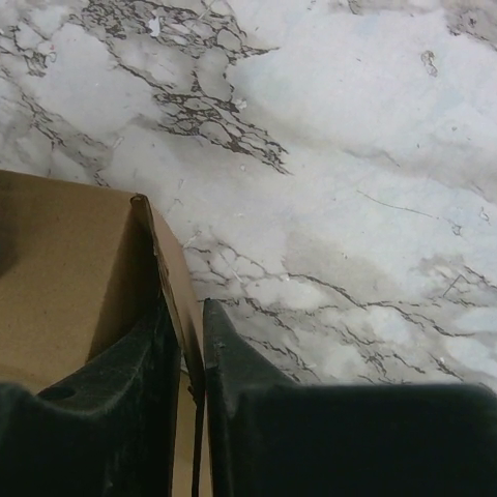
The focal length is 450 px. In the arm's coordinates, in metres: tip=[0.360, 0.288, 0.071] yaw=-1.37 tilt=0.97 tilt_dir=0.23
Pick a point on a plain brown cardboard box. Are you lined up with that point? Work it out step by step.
Plain brown cardboard box: at (89, 247)
Going straight down, the gripper lands at: (200, 304)
Offset right in the image ≈ -0.022 m
Offset up in the image ≈ 0.017 m
Image right, in the arm's axes = (cos(yaw), sin(yaw)) = (cos(-1.37), sin(-1.37)) = (0.199, -0.980)
Image up, in the arm's axes = (-sin(yaw), cos(yaw)) = (0.980, 0.199)
Move = offset right · image right + offset up · image up = -0.022 · (0.199, -0.980) + 0.017 · (0.980, 0.199) = (0.012, 0.025) m
Target = tip + move = (0.360, 0.288) + (0.012, 0.025) = (0.372, 0.313) m
Length of the move = √(0.012² + 0.025²) = 0.028 m
Lined up (within 0.02 m)? 0.028 ≥ 0.02, so no
